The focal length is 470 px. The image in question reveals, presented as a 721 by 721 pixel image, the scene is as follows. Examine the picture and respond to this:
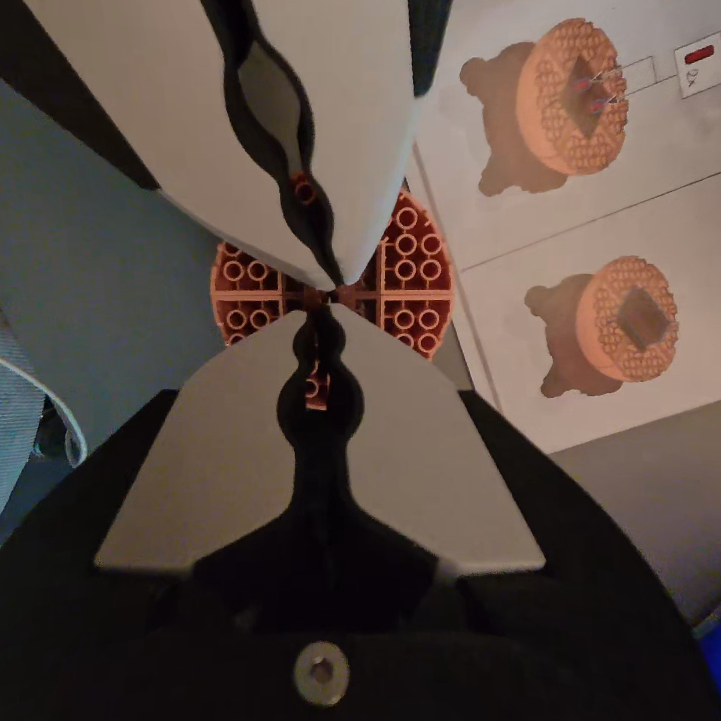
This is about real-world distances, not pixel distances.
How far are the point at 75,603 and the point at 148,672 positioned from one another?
0.055 ft

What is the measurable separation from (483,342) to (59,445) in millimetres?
238

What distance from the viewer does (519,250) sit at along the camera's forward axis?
0.674 ft

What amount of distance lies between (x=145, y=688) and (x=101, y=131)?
0.304 feet

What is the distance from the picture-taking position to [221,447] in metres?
0.080

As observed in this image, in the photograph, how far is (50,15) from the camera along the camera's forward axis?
0.235 feet

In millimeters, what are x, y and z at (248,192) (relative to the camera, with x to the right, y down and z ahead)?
(-25, -38, 101)

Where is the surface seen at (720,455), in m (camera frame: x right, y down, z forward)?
(0.165, 0.043, 0.232)

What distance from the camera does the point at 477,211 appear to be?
0.201 metres

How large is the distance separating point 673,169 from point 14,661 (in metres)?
0.249

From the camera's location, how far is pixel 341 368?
0.101m

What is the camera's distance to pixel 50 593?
0.058 meters

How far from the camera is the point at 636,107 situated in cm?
19.2

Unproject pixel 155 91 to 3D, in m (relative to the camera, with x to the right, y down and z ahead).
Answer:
(-0.039, -0.050, 0.083)

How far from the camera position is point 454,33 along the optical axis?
0.599 feet

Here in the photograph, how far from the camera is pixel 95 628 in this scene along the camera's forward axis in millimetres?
55
